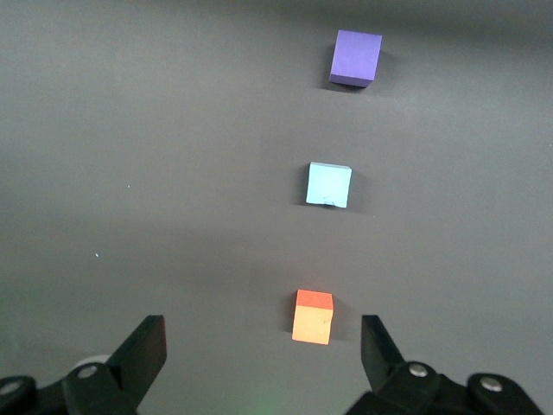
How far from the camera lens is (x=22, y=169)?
603mm

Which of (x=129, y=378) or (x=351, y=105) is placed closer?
(x=129, y=378)

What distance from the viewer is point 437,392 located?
3.82 inches

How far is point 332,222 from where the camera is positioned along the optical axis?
0.565 metres

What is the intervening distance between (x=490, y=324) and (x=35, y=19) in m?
0.925

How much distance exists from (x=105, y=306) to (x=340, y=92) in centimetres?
57.7

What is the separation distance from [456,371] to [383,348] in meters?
0.594

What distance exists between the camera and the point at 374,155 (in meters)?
0.539

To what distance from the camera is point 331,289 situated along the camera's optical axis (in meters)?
0.585

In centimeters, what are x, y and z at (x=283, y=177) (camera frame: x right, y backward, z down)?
(0.9, -56.0, -5.2)

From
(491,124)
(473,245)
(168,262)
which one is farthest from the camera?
(168,262)

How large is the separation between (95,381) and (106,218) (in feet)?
1.848

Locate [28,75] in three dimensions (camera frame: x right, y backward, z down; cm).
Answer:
(-43.2, -57.3, -23.0)

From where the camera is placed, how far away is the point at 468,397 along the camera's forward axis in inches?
3.84

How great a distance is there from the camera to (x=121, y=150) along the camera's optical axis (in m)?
0.579

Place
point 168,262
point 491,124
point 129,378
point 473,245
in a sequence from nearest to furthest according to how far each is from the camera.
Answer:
point 129,378
point 491,124
point 473,245
point 168,262

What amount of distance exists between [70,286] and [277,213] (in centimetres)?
42.7

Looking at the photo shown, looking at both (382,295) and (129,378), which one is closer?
(129,378)

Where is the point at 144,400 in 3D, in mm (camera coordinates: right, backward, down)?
(-268, -663, 384)

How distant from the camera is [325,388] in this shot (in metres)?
0.619

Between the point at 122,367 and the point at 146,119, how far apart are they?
1.719 ft

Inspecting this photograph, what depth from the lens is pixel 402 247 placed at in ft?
1.836
